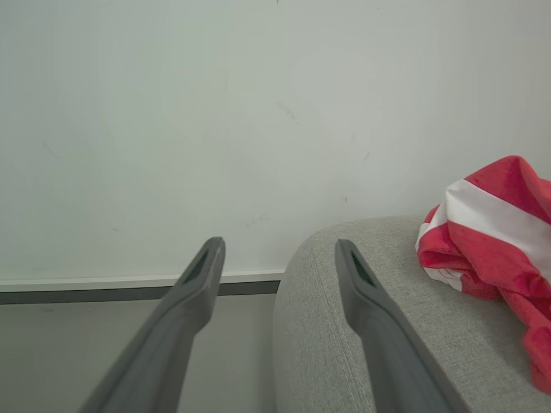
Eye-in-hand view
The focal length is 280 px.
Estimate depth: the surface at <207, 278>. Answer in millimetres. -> 85
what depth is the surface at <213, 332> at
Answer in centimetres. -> 57.4
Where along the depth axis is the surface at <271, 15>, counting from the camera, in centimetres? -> 44.1
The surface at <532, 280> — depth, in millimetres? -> 167
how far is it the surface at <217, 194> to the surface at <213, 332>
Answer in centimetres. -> 29.1
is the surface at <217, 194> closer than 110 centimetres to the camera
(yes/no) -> yes
